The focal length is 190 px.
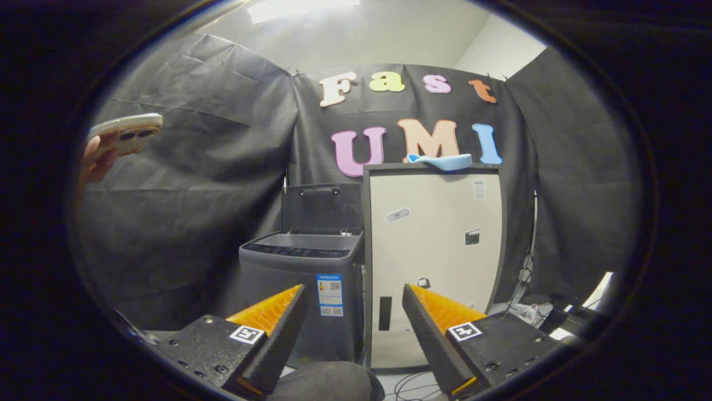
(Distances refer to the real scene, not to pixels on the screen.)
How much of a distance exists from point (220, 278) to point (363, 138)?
1030 millimetres

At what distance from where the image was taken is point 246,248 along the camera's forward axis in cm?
49.0

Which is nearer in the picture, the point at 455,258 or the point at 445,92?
the point at 455,258

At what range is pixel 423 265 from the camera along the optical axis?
0.400m

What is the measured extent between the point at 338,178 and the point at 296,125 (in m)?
0.462

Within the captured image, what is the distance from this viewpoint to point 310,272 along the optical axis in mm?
408

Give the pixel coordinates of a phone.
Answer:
[124, 134]

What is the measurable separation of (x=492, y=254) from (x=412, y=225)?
24.7 centimetres

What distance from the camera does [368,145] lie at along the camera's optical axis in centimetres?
99.7

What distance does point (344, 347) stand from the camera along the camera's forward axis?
36.4cm

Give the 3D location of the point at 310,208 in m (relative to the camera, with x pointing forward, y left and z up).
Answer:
(0.754, 0.182, -0.036)

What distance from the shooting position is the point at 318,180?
3.394ft

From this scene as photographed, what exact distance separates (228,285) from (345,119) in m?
1.133

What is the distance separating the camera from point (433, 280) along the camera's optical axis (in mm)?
394

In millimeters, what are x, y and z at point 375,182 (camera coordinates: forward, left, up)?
(427, -44, 47)

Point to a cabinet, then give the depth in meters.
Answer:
(435, 250), 0.400 meters

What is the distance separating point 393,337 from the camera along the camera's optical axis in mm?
384

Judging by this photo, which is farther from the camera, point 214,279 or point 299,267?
point 214,279

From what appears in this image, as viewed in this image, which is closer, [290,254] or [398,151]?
[290,254]
